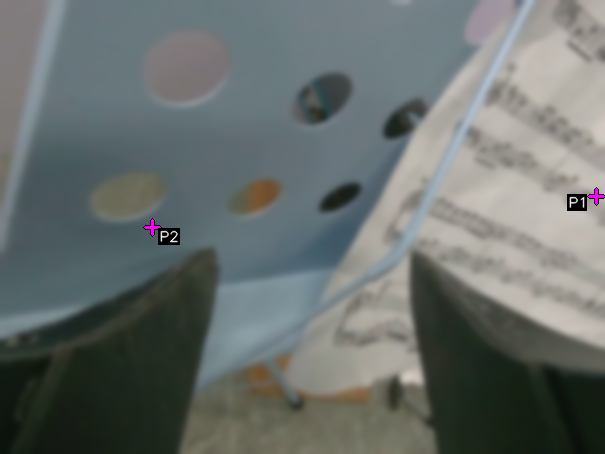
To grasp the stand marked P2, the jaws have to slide left.
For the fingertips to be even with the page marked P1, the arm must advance 0.05 m.
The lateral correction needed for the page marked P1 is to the right.
